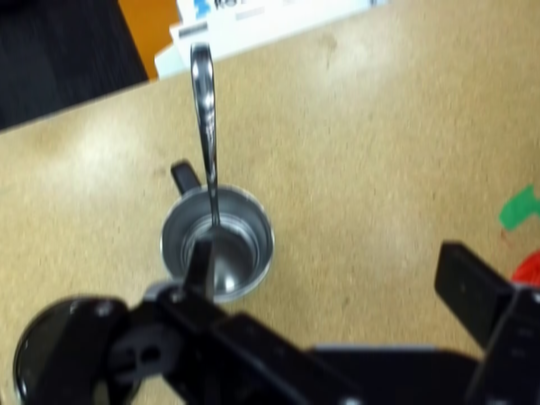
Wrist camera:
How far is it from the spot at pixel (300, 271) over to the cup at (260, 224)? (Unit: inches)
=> 4.3 inches.
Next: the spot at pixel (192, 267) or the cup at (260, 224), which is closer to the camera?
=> The spot at pixel (192, 267).
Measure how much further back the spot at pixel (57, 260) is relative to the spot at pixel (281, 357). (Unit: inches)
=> 12.6 inches.
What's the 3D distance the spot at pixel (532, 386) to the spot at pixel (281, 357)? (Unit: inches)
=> 1.8 inches.
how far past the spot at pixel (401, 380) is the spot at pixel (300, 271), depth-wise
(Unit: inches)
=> 13.5 inches.
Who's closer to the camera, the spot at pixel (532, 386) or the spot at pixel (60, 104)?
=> The spot at pixel (532, 386).
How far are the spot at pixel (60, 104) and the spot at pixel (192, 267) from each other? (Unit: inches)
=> 48.8 inches.
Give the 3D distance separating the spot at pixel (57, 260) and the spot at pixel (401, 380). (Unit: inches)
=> 15.6 inches.
